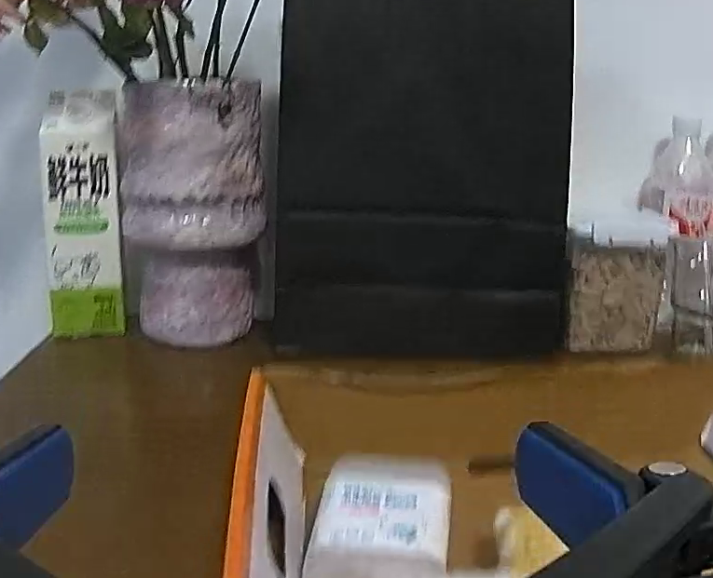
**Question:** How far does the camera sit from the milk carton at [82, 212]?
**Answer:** Judging by eye, the milk carton at [82, 212] is 61.8 centimeters from the camera.

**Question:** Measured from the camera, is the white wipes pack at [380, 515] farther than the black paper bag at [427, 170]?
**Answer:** no

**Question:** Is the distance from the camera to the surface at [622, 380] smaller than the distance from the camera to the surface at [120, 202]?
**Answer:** yes

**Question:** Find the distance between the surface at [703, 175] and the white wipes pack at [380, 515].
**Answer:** In the real scene, the surface at [703, 175] and the white wipes pack at [380, 515] are separated by 55.1 centimeters, point to point.

